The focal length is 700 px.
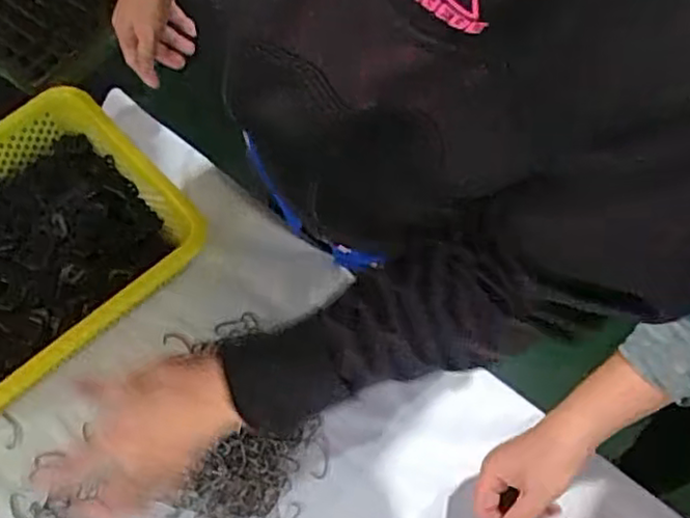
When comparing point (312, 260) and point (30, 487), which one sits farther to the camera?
point (312, 260)

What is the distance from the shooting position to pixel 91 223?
0.733 meters

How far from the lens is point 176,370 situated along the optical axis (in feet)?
1.427

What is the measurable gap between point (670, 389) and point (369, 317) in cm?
32.3

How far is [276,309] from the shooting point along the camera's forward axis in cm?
75.6

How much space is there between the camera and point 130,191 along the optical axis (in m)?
0.768

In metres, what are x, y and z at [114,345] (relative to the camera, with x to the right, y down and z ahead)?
(-0.241, 0.090, 0.710)

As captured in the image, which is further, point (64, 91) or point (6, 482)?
point (64, 91)

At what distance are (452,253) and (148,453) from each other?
0.760ft

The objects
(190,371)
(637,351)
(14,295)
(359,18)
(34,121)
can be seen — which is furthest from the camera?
(34,121)

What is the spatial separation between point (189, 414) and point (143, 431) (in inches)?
1.54

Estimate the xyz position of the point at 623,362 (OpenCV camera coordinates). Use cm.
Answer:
(22.9, 8.7, 61.5)

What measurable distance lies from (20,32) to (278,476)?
1267 mm

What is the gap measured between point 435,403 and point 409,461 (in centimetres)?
6.4

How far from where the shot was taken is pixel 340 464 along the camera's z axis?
0.692 meters

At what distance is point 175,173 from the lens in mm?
826

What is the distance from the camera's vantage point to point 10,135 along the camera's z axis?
2.453 ft

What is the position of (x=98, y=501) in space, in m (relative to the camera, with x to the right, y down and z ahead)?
(-0.237, 0.233, 0.644)

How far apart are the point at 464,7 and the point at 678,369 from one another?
0.462m

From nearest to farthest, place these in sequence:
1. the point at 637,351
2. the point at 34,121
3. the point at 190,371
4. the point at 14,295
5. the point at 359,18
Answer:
the point at 359,18, the point at 190,371, the point at 637,351, the point at 14,295, the point at 34,121

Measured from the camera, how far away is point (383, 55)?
27.7cm

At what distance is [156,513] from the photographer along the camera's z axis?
0.646 meters

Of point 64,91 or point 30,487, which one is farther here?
point 64,91
